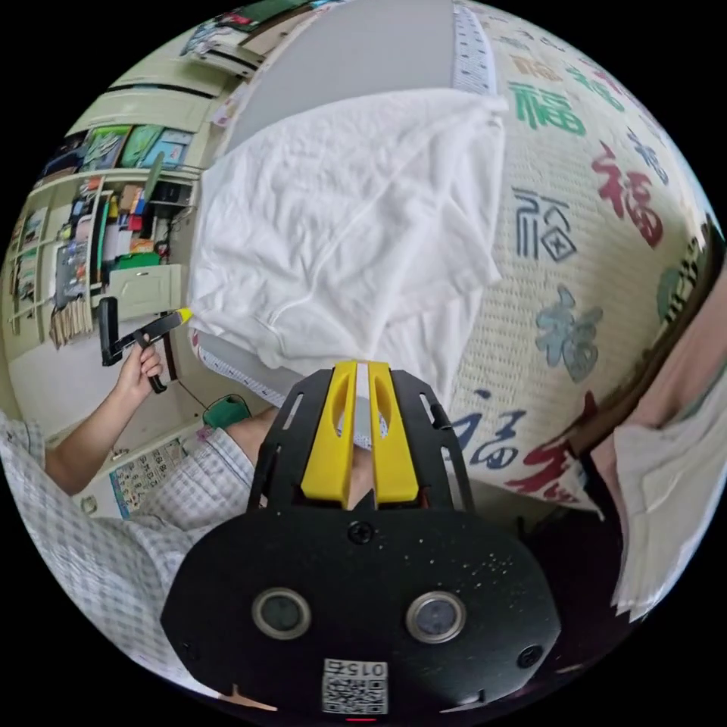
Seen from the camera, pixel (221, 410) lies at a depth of 140.4cm.
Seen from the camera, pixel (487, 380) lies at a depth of 22.4cm.
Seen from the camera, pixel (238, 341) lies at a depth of 35.1cm.
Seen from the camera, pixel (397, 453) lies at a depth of 7.1cm.
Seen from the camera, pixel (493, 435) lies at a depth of 23.4cm.
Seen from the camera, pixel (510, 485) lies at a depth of 25.1cm.
